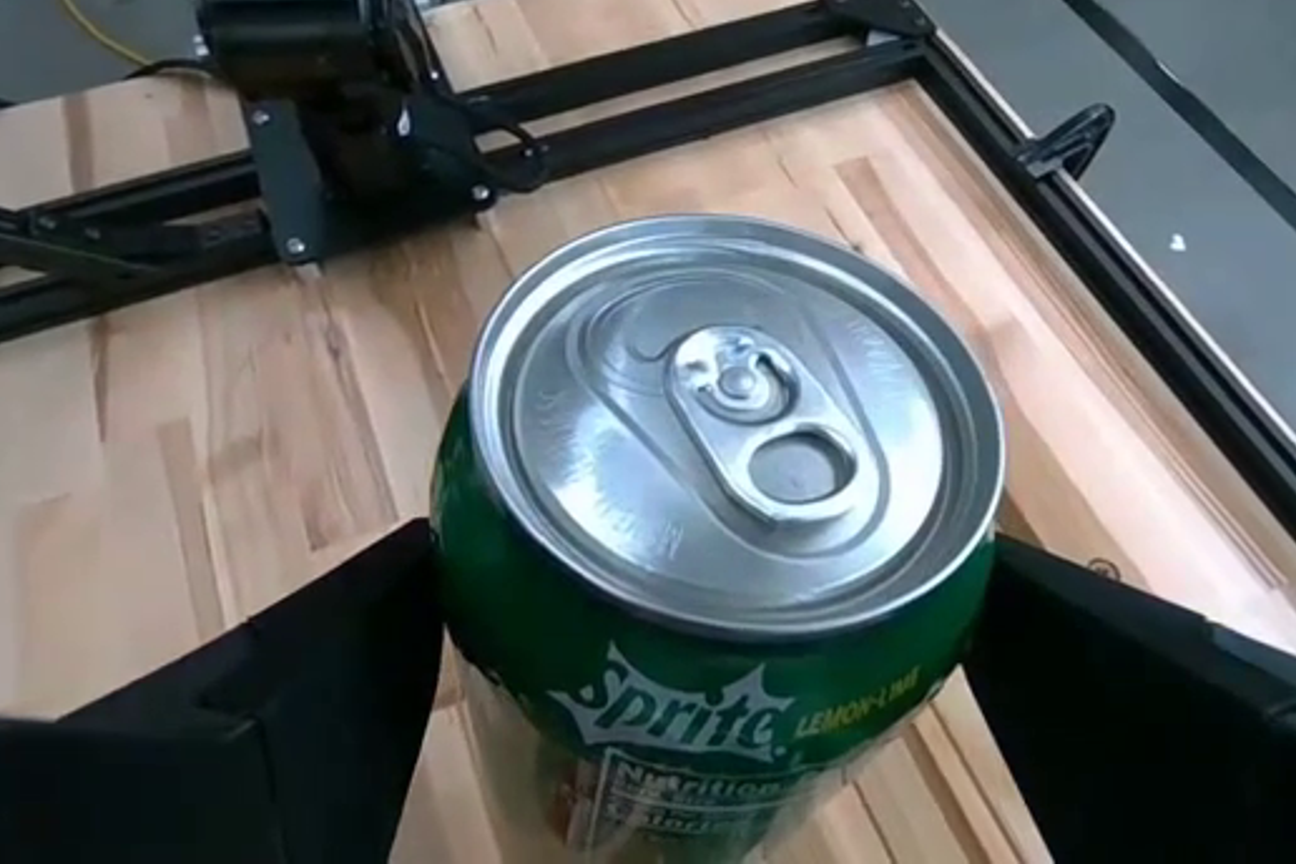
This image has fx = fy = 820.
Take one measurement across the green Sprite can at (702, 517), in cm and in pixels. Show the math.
True size ≈ 6.0 cm
Edge pixels: (512, 287), (885, 738)
Apparent size = √((885 - 512)² + (738 - 287)²) = 585 px
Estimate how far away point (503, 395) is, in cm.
8.1
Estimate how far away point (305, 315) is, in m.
0.449
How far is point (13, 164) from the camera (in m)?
0.494
